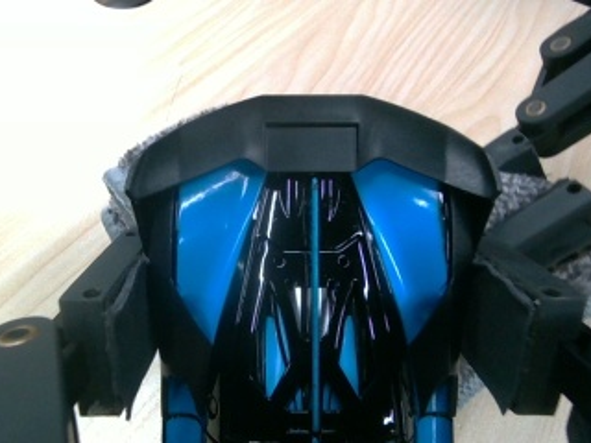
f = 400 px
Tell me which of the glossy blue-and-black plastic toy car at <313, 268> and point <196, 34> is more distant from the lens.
Point <196, 34>
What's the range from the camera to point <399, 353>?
Around 0.074 m
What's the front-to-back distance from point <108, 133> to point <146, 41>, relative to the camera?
Around 0.049 m
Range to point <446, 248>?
Around 0.075 m
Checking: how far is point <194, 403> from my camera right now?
Around 0.073 m
